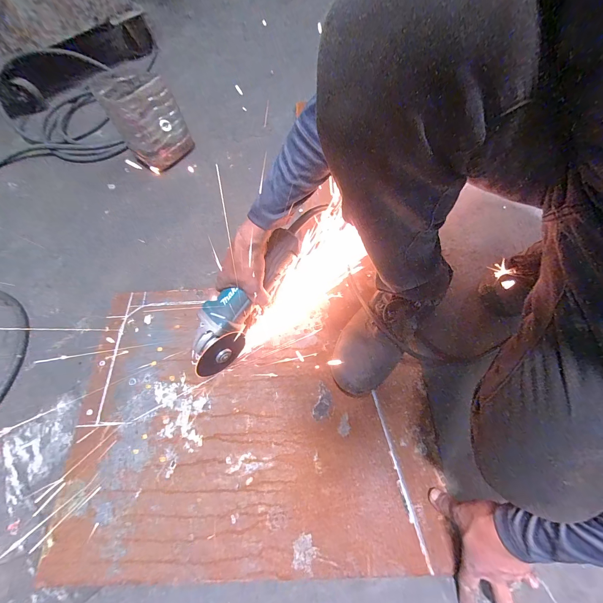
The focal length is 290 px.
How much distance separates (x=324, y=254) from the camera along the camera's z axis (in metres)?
0.586

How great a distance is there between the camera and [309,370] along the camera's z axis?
1.836 ft

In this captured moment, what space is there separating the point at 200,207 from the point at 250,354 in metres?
0.441

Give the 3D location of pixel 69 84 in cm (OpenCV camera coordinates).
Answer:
(-81.9, -76.7, 103.7)

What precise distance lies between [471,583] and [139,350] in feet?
2.130

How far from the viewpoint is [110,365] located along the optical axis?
57.8 centimetres

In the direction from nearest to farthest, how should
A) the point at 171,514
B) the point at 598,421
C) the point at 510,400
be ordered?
the point at 598,421 → the point at 510,400 → the point at 171,514

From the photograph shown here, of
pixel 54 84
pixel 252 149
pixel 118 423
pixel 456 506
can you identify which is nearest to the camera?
pixel 456 506

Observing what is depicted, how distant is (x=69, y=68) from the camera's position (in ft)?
3.347

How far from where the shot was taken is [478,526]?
371 millimetres

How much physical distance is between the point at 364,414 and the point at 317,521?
0.582ft

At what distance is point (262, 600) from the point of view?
1.406 ft

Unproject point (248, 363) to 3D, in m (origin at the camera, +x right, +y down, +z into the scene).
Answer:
(-0.100, 0.119, 0.560)

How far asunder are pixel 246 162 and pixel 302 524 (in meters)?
0.862

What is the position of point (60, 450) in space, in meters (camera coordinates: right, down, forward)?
(-0.435, 0.269, 0.529)

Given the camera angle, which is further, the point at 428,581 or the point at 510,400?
the point at 428,581

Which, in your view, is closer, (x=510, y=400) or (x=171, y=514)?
(x=510, y=400)

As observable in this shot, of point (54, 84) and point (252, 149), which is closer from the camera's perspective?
point (252, 149)

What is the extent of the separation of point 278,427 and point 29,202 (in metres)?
0.952

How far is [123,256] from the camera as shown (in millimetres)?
724

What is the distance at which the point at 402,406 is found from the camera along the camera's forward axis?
52.2 cm

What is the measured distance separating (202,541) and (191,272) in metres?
0.514

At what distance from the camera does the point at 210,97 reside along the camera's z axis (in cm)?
100.1
